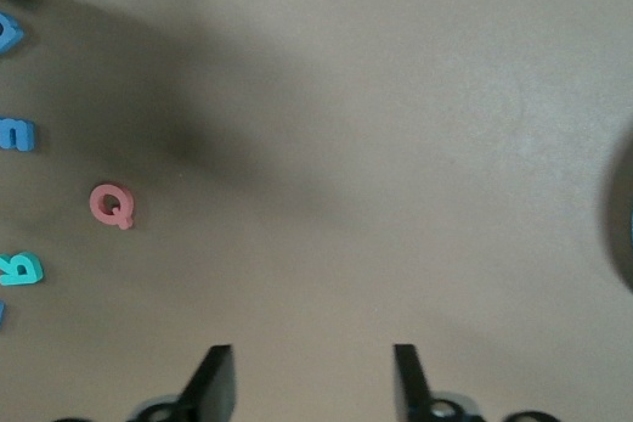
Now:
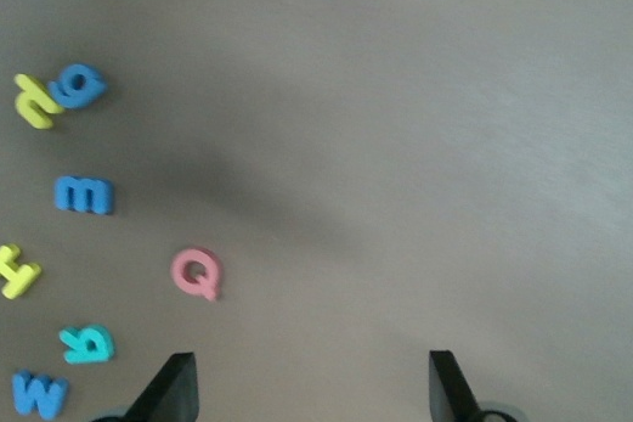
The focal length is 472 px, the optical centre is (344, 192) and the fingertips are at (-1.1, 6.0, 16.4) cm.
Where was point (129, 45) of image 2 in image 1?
out of view
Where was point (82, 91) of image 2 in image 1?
[1, 38]
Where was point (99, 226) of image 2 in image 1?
[23, 162]
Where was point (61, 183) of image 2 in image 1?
out of view
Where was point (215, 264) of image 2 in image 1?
[128, 198]
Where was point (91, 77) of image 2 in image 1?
[9, 25]
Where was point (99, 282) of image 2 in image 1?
[26, 213]
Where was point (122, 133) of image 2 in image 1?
[40, 77]
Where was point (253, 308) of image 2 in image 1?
[163, 237]
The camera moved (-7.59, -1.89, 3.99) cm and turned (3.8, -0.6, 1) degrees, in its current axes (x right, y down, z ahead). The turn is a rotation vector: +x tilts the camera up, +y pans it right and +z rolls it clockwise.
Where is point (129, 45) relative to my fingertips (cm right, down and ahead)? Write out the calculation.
Match in image 1: out of view, so can't triangulate
Depth by eye ≈ 31.4 cm
Right of the camera ≈ -14.4 cm
Down from the camera ≈ -9.9 cm
From the fingertips = (right, down, depth) − fingertips = (-14.4, -9.9, 31.4) − (-1.1, 6.0, 16.4) = (-13.3, -15.9, 15.0) cm
Would the fingertips close on that exact spot? no
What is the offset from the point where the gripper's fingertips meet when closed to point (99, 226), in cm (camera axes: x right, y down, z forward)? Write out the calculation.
Match in image 1: (23, 162)
Lens distortion: small
Corrected for the turn = (23, 162) rotated by (-3.8, 0.6, -1) degrees = (30, 199)
Disparity in x = 30 − 99 = -69 px
Pixels from centre = 30 − 344 = -314 px
Depth = (focal length × move right − pixels from centre × move ahead) ÷ disparity = (472 × (-7.59) − (-314) × 3.99) ÷ (-69) = (-3582.48 − (-1252.86)) ÷ (-69) = -2329.62 ÷ (-69) = 33.8 cm
Right of the camera ≈ -17.7 cm
Down from the camera ≈ 2.5 cm
From the fingertips = (right, down, depth) − fingertips = (-17.7, 2.5, 33.8) − (-1.1, 6.0, 16.4) = (-16.6, -3.5, 17.4) cm
Would the fingertips close on that exact spot? no
